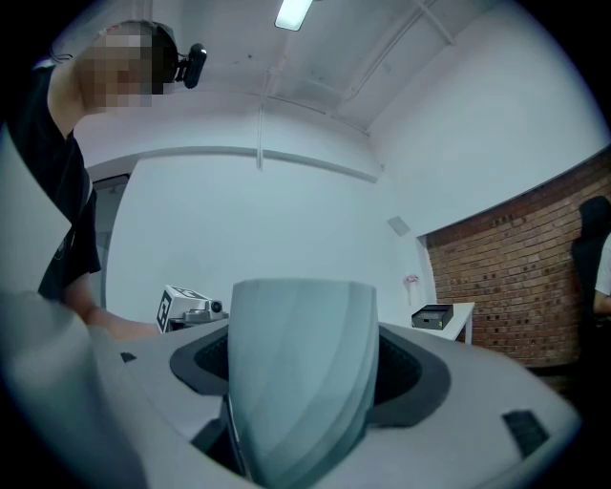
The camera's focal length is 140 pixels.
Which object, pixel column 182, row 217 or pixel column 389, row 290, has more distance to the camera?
pixel column 389, row 290
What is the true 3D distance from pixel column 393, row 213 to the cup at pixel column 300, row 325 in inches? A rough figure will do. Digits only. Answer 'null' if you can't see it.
56
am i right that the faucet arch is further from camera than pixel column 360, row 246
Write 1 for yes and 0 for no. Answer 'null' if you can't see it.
null
